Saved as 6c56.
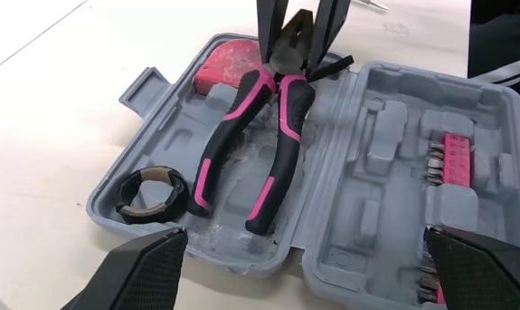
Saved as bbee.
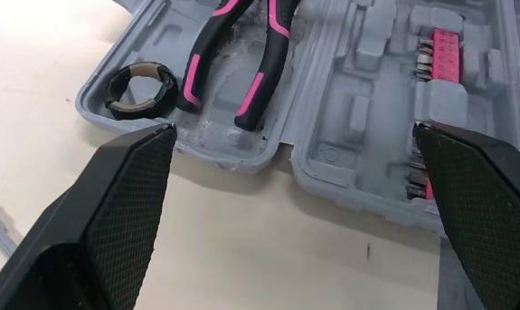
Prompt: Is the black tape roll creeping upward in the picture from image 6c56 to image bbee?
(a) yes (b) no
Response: (a)

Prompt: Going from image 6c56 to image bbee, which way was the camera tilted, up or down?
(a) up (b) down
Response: (b)

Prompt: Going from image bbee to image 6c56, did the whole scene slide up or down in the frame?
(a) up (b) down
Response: (b)

